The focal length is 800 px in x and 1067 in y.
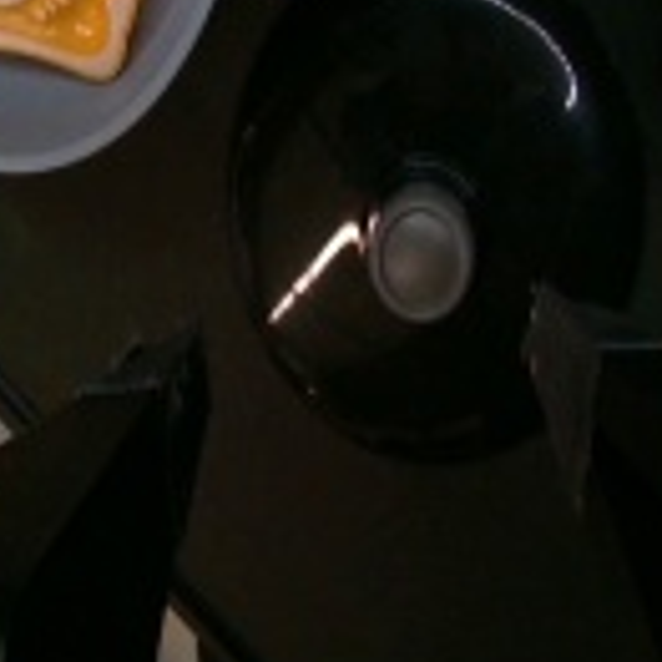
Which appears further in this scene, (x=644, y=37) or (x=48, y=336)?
(x=48, y=336)

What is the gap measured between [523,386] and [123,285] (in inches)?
4.28

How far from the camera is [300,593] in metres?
0.237

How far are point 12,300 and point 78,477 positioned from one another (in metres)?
0.150

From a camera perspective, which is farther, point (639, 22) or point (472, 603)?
point (472, 603)

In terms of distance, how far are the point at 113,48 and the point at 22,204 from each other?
66mm

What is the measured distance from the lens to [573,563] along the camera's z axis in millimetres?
218

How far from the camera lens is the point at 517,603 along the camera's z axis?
0.736ft

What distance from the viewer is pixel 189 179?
20.8 centimetres

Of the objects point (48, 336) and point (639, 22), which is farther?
point (48, 336)

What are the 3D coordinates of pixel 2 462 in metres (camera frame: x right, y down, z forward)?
(-0.039, 0.012, 0.096)

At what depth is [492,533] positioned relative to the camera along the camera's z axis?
0.220 meters

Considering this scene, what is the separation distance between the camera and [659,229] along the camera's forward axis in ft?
0.620

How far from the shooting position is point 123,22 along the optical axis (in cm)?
16.8

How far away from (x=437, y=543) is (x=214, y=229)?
8.9cm

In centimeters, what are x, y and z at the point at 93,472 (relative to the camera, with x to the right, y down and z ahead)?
(-2.8, 1.2, 9.4)

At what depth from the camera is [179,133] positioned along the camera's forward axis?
205 millimetres
